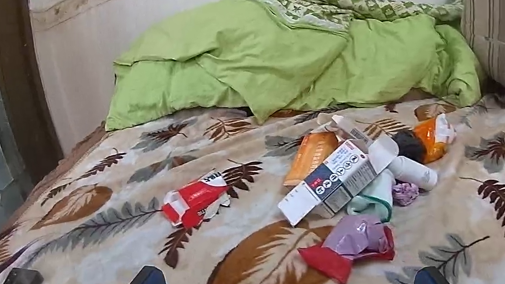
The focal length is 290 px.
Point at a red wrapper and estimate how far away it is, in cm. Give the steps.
Position in the image: (325, 264)
Edge pixels: (313, 267), (388, 227)
Size in pixels = sqrt((388 - 313)^2 + (267 - 227)^2) = 85 px
Physical size: about 7.4 cm
Depth = focal length * physical size / size in pixels = 290 * 7.4 / 85 = 25.2 cm
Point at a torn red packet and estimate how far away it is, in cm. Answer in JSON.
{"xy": [196, 197], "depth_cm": 34.2}
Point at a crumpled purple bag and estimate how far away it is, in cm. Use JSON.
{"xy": [357, 238], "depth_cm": 23.9}
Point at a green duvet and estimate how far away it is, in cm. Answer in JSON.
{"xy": [283, 66], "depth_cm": 64.8}
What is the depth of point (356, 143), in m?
0.396
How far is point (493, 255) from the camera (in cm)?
23.2
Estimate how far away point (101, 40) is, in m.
0.846
